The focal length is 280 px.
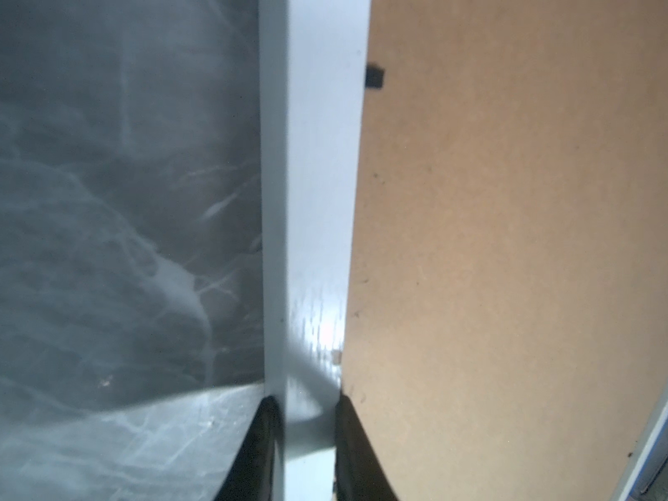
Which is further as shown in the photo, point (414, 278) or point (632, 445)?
point (632, 445)

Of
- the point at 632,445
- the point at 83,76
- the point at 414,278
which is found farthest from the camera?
the point at 632,445

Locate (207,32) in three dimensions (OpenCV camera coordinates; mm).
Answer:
(-31, -49, 66)

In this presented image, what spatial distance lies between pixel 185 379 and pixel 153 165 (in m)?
0.064

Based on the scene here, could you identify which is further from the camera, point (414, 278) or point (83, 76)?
point (414, 278)

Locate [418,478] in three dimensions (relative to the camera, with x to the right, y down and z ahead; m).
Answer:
(0.043, 0.110, 0.148)

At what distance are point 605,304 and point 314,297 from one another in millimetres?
180

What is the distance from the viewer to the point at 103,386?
0.077 m

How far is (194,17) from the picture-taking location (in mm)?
64

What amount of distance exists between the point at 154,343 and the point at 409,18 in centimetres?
11.2

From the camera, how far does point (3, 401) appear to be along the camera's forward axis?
0.067 m

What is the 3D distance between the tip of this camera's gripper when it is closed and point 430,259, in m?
0.066

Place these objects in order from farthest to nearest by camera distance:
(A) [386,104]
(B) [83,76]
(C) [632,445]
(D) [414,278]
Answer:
1. (C) [632,445]
2. (D) [414,278]
3. (A) [386,104]
4. (B) [83,76]

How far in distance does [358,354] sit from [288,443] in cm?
4.3

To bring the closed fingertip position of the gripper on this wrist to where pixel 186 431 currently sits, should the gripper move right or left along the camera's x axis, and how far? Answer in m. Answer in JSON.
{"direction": "left", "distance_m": 0.042}

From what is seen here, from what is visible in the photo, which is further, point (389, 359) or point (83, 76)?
point (389, 359)

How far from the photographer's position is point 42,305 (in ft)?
0.213

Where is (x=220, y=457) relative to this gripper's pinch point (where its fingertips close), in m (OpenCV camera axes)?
(-0.034, 0.022, 0.010)

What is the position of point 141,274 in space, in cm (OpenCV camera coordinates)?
(-5.4, 0.6, 7.3)

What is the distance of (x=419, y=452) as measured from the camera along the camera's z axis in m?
0.139

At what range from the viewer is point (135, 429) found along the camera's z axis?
0.085 meters

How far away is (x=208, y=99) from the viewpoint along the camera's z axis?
0.227 feet

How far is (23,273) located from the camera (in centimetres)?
6.2

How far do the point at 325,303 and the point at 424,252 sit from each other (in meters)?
0.047

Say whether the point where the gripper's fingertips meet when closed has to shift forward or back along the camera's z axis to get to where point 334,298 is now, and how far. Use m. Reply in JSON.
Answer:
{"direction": "back", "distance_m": 0.022}

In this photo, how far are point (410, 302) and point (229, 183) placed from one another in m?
0.073

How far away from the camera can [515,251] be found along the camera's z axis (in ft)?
0.388
